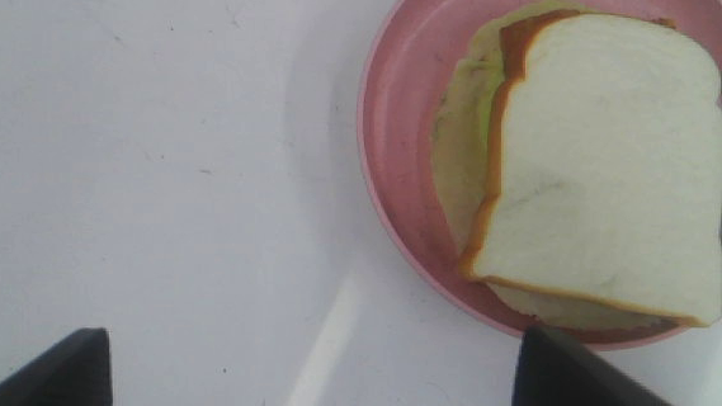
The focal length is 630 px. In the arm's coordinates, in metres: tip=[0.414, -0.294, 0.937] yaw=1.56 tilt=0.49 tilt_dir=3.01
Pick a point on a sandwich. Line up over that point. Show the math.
Sandwich: at (594, 171)
Where the gripper would land: (281, 319)
Gap right in the picture ≈ 0.135 m
Gap up in the picture ≈ 0.066 m
Picture right, in the arm's axes = (cos(yaw), sin(yaw)) = (cos(1.56), sin(1.56)) = (0.011, 1.000)
Picture up, in the arm's axes = (-sin(yaw), cos(yaw)) = (-1.000, 0.011)
Move = gap right × picture right + gap up × picture up = 0.135 × (0.011, 1.000) + 0.066 × (-1.000, 0.011) = (-0.065, 0.136) m
Target = tip + move = (0.414, -0.294) + (-0.065, 0.136) = (0.349, -0.158) m
Distance to move = √((-0.065)² + 0.136²) = 0.151 m
Already lined up (within 0.02 m)? 0.151 ≥ 0.02, so no
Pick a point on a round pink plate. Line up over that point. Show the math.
Round pink plate: at (404, 94)
Where the gripper would land: (281, 319)
Gap right in the picture ≈ 0.062 m
Gap up in the picture ≈ 0.116 m
Picture right, in the arm's axes = (cos(yaw), sin(yaw)) = (cos(1.56), sin(1.56)) = (0.011, 1.000)
Picture up, in the arm's axes = (-sin(yaw), cos(yaw)) = (-1.000, 0.011)
Move = gap right × picture right + gap up × picture up = 0.062 × (0.011, 1.000) + 0.116 × (-1.000, 0.011) = (-0.115, 0.063) m
Target = tip + move = (0.414, -0.294) + (-0.115, 0.063) = (0.299, -0.231) m
Distance to move = √((-0.115)² + 0.063²) = 0.131 m
Already lined up (within 0.02 m)? 0.131 ≥ 0.02, so no
